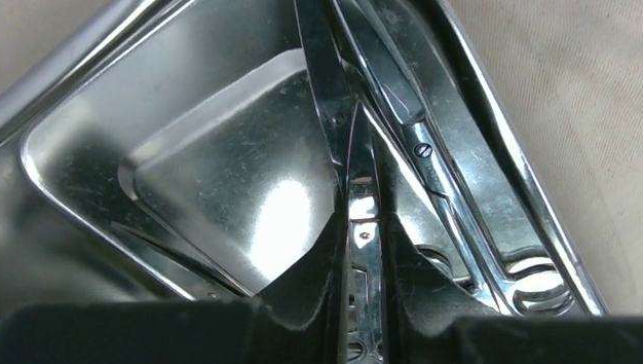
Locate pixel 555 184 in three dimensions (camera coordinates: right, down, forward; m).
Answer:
(0.075, 0.001, 0.135)

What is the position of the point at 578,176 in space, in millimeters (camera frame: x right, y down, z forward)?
(81, -2, 132)

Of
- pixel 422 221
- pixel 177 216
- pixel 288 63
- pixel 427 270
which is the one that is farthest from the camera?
pixel 177 216

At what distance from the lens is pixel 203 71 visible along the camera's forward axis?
126 mm

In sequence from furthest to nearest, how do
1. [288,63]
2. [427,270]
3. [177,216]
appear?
[177,216] > [288,63] > [427,270]

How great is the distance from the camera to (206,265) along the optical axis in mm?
182

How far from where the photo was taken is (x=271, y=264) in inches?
7.03

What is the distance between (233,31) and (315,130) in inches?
1.43

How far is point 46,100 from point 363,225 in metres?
0.101

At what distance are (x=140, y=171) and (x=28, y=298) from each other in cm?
5.2

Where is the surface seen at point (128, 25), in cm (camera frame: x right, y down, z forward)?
(-5.0, -4.1, 11.9)

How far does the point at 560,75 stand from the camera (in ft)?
0.368

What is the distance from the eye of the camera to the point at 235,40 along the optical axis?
119 millimetres

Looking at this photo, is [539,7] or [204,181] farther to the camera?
[204,181]

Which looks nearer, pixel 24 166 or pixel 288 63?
pixel 288 63

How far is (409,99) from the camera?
0.395 feet

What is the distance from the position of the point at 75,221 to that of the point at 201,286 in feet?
0.174

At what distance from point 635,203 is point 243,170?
0.130m

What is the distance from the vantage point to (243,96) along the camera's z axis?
0.131 metres

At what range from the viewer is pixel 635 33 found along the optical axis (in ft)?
0.336

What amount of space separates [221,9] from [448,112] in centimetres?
6.6

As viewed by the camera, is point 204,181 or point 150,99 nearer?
point 150,99

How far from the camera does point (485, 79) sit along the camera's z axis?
0.114 meters
